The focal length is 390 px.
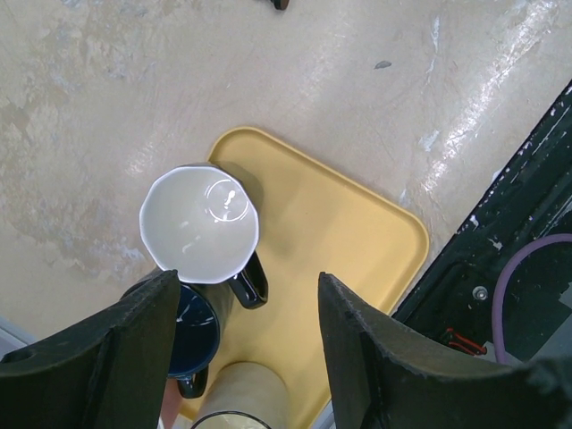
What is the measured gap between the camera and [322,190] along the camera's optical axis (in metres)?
0.36

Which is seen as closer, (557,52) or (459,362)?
(459,362)

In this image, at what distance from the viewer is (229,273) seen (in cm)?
26.5

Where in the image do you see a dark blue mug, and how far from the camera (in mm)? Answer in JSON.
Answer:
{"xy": [191, 335], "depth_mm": 338}

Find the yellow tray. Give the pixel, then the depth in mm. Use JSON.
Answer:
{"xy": [349, 232], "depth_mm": 367}

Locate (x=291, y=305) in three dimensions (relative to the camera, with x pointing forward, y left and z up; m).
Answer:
(0.384, -0.005, -0.091)

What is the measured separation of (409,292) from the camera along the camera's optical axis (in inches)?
14.77

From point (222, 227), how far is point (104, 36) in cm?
23.0

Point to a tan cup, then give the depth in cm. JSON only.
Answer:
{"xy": [241, 393], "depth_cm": 33.8}

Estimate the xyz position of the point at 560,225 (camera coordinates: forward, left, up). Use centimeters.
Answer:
(34.8, -24.3, -1.0)

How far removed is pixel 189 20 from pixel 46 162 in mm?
201

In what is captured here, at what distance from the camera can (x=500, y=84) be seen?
33.6cm

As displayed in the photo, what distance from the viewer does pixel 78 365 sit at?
66 mm

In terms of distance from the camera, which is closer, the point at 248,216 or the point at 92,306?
the point at 248,216

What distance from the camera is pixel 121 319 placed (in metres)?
0.09

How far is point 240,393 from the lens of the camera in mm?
338

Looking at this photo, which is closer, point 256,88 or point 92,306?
point 256,88

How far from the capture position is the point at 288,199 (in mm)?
365

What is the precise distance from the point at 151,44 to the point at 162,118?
0.07 m

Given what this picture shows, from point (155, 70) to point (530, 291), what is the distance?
0.40 m
